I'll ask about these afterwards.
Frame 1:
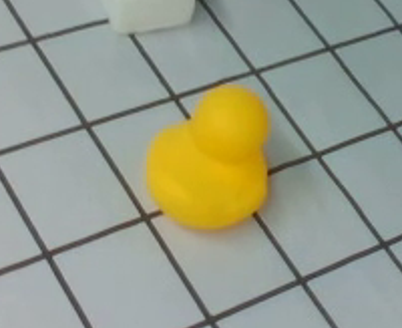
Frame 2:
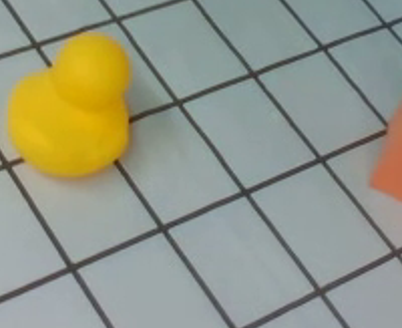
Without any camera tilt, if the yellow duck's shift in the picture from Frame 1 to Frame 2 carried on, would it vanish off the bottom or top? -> top
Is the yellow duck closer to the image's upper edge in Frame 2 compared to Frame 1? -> yes
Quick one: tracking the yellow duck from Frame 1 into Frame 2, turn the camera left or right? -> left
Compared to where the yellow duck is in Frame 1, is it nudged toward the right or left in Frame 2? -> left
